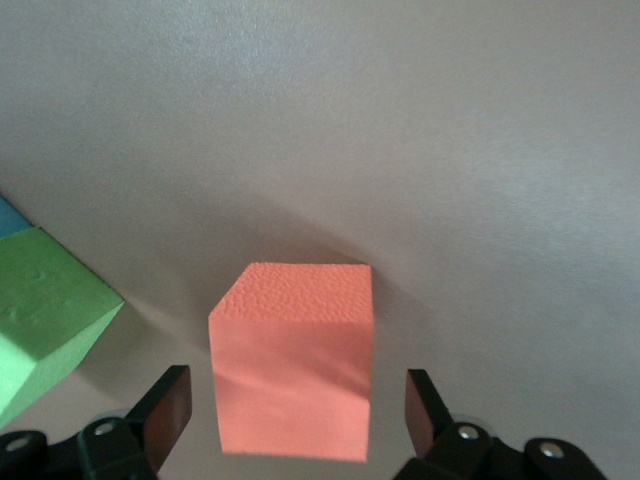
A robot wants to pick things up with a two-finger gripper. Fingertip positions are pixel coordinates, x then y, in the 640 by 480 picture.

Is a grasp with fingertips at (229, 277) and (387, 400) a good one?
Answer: Yes

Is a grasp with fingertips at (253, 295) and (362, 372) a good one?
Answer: No

